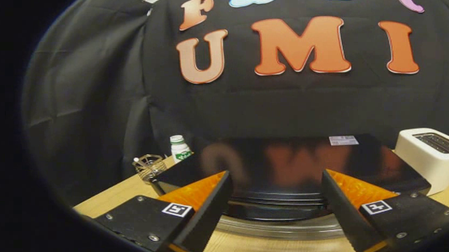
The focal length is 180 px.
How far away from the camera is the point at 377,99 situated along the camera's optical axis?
1.564 feet

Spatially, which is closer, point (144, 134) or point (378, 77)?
point (378, 77)

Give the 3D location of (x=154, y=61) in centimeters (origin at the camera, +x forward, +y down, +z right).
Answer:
(87.6, -38.5, -41.6)

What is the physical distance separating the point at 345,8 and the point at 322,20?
0.13 metres

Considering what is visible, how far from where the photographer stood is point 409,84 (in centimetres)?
38.0

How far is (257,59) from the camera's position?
0.64m

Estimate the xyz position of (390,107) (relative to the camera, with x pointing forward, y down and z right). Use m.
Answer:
(0.457, -0.075, 0.635)

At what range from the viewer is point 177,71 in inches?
32.83

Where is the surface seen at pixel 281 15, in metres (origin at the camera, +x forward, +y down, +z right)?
(0.534, -0.495, 0.187)

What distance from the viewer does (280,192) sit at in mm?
189

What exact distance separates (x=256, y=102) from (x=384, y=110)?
1.775 ft

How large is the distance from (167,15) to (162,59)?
0.30 m

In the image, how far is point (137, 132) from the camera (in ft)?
3.07

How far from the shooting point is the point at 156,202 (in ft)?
0.31

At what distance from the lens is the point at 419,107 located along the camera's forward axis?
380 millimetres

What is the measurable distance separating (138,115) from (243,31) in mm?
745

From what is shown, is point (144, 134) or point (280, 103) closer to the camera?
point (280, 103)

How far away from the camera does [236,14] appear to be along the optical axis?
0.61 meters

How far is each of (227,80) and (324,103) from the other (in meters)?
0.42

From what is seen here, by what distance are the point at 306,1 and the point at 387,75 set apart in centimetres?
47.7

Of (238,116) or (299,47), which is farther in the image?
(238,116)
